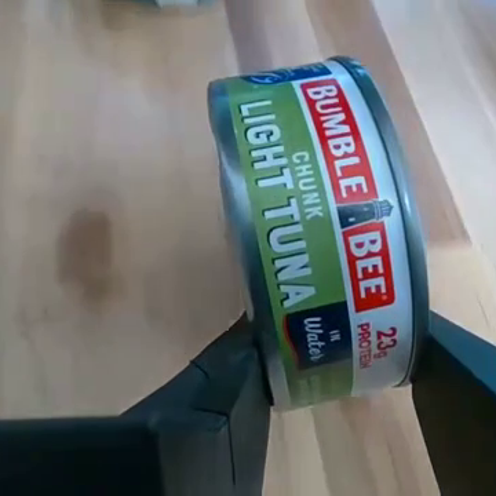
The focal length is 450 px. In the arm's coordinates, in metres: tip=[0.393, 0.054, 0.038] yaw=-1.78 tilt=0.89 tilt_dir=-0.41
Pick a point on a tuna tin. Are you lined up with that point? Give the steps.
Tuna tin: at (320, 212)
Where the gripper would land if lowered vertically: (343, 323)
Offset right in the picture ≈ -0.016 m
Offset up in the picture ≈ 0.007 m
Picture right, in the arm's axes = (cos(yaw), sin(yaw)) = (cos(-1.78), sin(-1.78)) = (-0.208, -0.978)
Picture up, in the arm's axes = (-sin(yaw), cos(yaw)) = (0.978, -0.208)
Move = offset right × picture right + offset up × picture up = -0.016 × (-0.208, -0.978) + 0.007 × (0.978, -0.208) = (0.010, 0.014) m
Goal = tip + move = (0.393, 0.054) + (0.010, 0.014) = (0.403, 0.068) m
Distance to move = √(0.010² + 0.014²) = 0.017 m
Lined up (within 0.02 m)? 0.017 < 0.02, so yes
